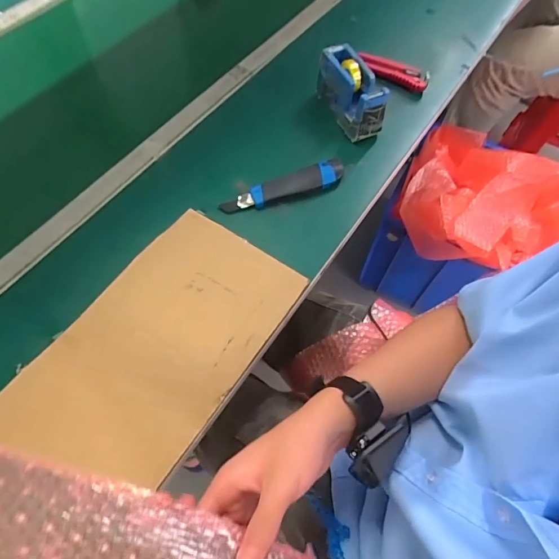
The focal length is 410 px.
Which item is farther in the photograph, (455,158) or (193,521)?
(455,158)

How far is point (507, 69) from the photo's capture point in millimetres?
1120

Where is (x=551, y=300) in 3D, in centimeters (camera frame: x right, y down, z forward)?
(20.8, 1.6, 31.2)

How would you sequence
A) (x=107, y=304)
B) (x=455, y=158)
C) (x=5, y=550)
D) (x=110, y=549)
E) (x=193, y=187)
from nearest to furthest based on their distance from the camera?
(x=5, y=550) → (x=110, y=549) → (x=107, y=304) → (x=193, y=187) → (x=455, y=158)

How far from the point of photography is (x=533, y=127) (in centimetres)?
148.4

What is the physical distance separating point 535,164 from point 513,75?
0.401 m

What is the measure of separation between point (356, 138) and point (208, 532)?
1.787 ft

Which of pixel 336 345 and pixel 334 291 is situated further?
pixel 334 291

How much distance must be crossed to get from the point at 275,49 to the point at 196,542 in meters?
0.815

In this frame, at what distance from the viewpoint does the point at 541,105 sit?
1410 millimetres

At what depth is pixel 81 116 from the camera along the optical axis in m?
1.710

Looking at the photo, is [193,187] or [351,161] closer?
[351,161]

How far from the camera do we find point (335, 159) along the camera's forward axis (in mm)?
613

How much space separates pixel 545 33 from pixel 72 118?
1678 millimetres

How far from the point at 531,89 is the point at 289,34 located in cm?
78.0

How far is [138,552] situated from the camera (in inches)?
10.66

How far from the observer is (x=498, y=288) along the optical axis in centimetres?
40.6

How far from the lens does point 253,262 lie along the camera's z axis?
1.690ft

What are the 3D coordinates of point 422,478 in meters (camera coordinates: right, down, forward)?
(0.136, 0.189, 0.388)

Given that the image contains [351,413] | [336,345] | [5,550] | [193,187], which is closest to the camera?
[5,550]

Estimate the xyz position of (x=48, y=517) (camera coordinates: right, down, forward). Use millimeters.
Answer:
(-153, 157, 269)

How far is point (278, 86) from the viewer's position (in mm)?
760

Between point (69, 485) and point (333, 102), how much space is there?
606 millimetres
